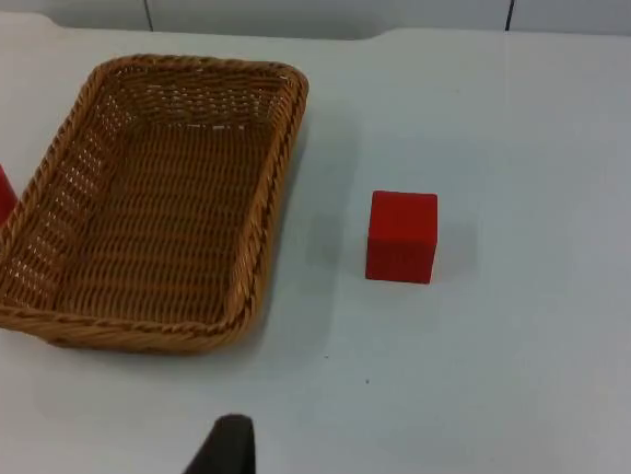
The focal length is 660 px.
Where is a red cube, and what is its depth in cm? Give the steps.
Location: (404, 234)
Edges: (399, 282), (406, 192)
Span in pixels = √((406 - 399)² + (282 - 192)²) = 90 px
Real span ≈ 6.8 cm
Depth = focal length · real span / span in pixels = 660 · 6.8 / 90 = 49.9 cm
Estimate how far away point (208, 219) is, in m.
0.56
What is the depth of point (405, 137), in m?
0.62
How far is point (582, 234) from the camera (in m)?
0.53
